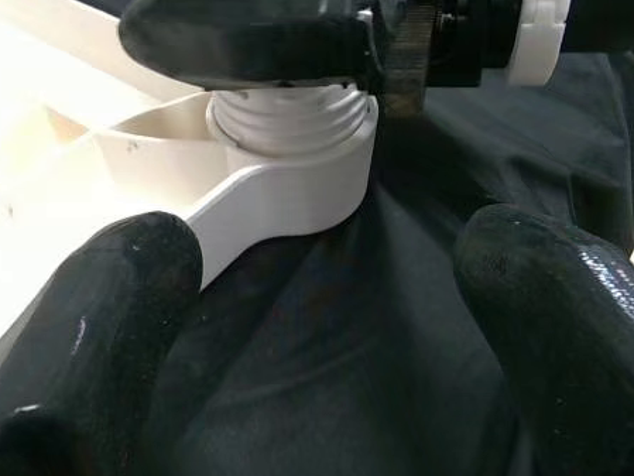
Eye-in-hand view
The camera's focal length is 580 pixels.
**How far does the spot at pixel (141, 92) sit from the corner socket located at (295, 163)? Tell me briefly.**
Somewhere around 8.4 cm.

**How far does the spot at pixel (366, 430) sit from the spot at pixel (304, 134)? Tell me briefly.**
Somewhere around 7.9 cm.

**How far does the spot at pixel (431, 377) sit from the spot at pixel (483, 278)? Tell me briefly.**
Somewhere around 7.1 cm.

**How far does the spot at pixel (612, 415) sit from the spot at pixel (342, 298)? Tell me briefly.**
Somewhere around 11.3 cm.

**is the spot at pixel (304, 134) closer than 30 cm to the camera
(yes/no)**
Yes

